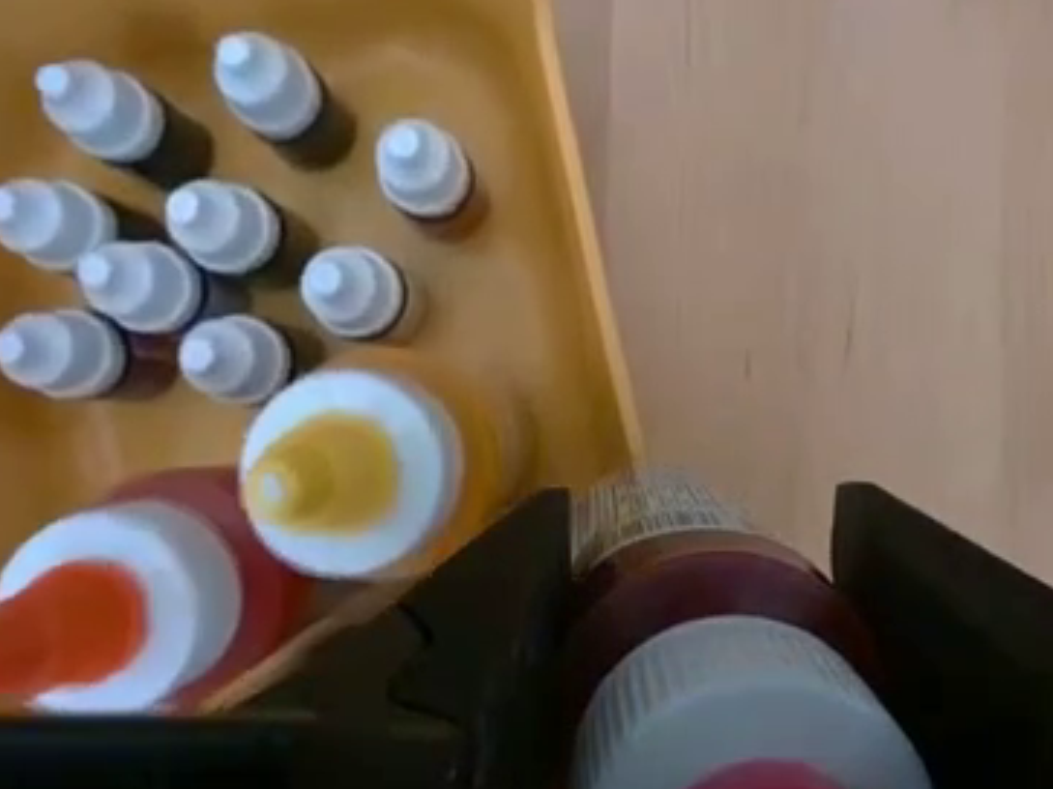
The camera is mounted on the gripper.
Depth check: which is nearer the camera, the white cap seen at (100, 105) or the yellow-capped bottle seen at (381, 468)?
the yellow-capped bottle
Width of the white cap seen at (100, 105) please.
0.6 in
